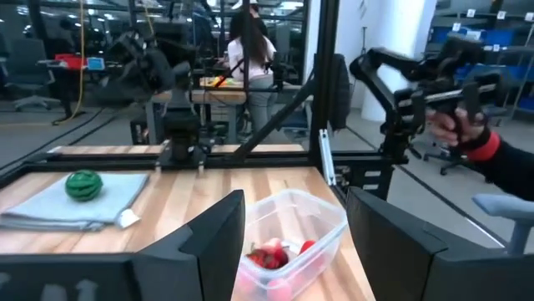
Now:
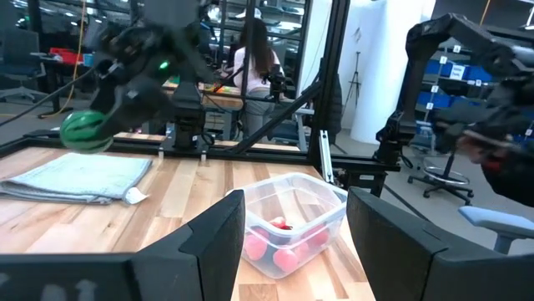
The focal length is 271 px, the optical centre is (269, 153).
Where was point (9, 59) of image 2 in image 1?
[20, 70]
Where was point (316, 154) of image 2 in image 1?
[317, 155]
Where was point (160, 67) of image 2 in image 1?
moved
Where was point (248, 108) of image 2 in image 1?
[252, 100]
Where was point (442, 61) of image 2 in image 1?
[455, 28]
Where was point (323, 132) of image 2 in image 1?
[323, 131]
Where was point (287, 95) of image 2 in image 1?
[292, 82]
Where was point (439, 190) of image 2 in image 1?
[456, 166]
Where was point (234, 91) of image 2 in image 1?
[237, 83]
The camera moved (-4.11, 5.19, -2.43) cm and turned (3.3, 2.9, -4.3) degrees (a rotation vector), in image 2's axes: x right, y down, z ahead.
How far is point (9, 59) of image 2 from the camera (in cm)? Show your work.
In image 1: (20, 70)
Lens distortion: small
Corrected for the turn = (20, 70) rotated by (-3.3, -2.9, 4.3) degrees = (5, 64)
Parallax in y = 64 - 59 = 5 px, too small to triangulate
Depth ≈ 356.7 cm
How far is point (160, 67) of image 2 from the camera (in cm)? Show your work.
In image 1: it moved, so can't triangulate
Depth ≈ 37.4 cm
